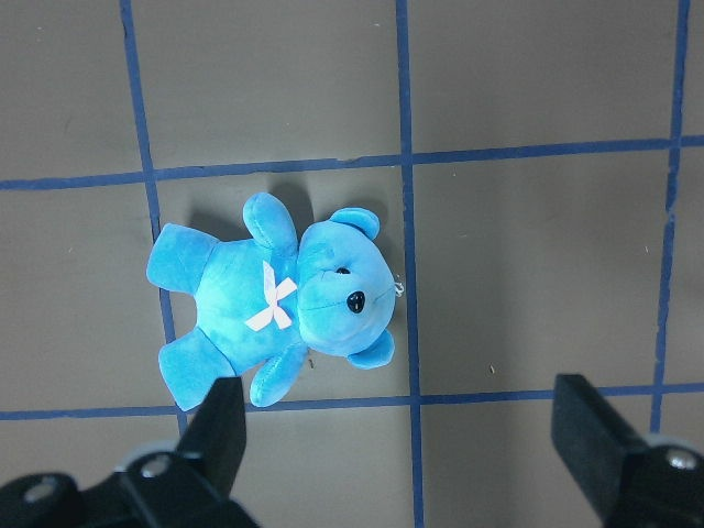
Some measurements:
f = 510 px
The surface at (584, 470) or the surface at (143, 39), which one's closer?

surface at (584, 470)

Range to the surface at (204, 486)? Measure in centimetres.

9.4

Depth reading at the surface at (464, 180)? Measure in centimetres.

46.0

how far the surface at (642, 310) from the surface at (204, 486)
Measure in centimetres.

48.2

What's the 3D distance the surface at (143, 39) to the surface at (584, 470)? Measure in centimetres.

47.5

